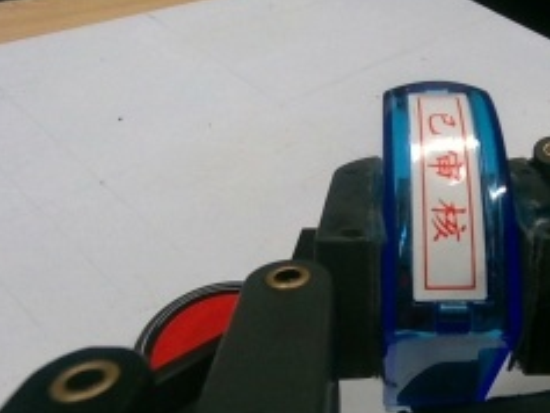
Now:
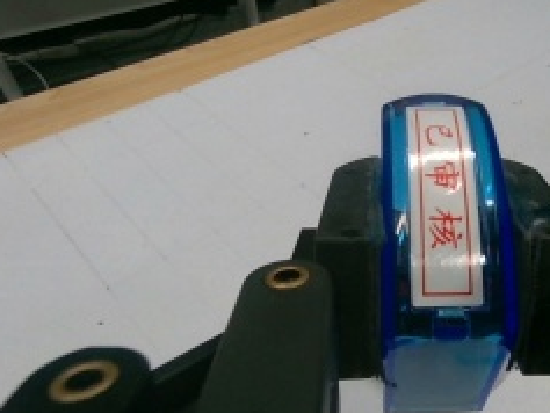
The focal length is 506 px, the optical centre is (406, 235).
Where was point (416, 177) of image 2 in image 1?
moved
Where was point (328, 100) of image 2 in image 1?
[159, 81]
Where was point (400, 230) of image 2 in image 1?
moved
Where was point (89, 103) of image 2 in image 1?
out of view
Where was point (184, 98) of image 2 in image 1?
out of view
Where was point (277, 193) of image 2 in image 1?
[65, 190]
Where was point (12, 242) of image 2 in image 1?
out of view
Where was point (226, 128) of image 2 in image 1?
[16, 106]
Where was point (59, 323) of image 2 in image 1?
out of view
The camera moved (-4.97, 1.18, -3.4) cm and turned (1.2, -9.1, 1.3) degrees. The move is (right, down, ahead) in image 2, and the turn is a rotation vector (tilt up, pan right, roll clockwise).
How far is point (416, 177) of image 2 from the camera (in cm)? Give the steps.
Match in image 1: it moved, so can't triangulate
Depth ≈ 9.1 cm
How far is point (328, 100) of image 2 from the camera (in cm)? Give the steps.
Match in image 1: (159, 81)
Lens distortion: small
With the camera's turn undone = (159, 81) rotated by (-1.2, 9.1, -1.3) degrees = (250, 106)
Parallax in x = 250 − 328 = -78 px
Pixels from centre = 250 − 406 = -156 px
Depth = (focal length × move right − pixels from centre × move ahead) / parallax = (506 × (-4.97) − (-156) × (-3.4)) / (-78) = (-2514.82 − 530.4) / (-78) = -3045.22 / (-78) = 39.0 cm
